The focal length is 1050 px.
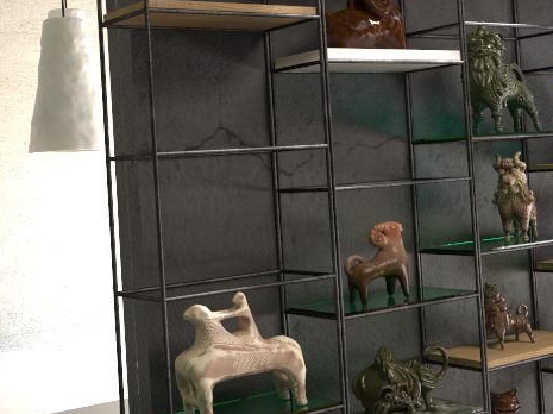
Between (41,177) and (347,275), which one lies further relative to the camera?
(347,275)

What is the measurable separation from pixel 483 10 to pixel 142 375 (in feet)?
5.26

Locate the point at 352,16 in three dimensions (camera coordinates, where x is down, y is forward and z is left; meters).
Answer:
(-0.53, 2.87, -0.21)

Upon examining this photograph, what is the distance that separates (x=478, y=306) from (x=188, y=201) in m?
0.89

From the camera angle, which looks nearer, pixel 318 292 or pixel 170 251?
pixel 170 251

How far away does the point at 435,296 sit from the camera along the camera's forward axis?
2.95 metres

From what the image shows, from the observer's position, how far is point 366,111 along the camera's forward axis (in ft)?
10.3

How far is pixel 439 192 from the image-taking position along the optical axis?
3.29 meters

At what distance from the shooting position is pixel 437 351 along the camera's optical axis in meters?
3.27

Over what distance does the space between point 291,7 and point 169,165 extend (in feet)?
1.71

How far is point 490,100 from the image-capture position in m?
3.14

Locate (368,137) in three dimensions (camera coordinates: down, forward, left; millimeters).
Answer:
(-208, 3139, -274)

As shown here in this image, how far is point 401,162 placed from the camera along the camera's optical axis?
321cm

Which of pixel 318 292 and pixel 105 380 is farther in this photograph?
pixel 318 292

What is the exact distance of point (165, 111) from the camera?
2785 millimetres

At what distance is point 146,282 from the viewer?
2757 millimetres

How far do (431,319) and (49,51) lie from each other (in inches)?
55.3

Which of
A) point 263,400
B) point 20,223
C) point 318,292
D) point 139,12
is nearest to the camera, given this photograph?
point 139,12

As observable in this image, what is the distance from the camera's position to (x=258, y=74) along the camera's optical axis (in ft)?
9.63

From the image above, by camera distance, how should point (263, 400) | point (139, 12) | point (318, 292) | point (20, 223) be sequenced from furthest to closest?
point (318, 292), point (263, 400), point (20, 223), point (139, 12)

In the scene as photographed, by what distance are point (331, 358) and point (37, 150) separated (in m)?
1.02

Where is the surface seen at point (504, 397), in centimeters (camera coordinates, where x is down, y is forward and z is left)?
(58, 317, -69)

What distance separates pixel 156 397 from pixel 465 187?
3.96ft
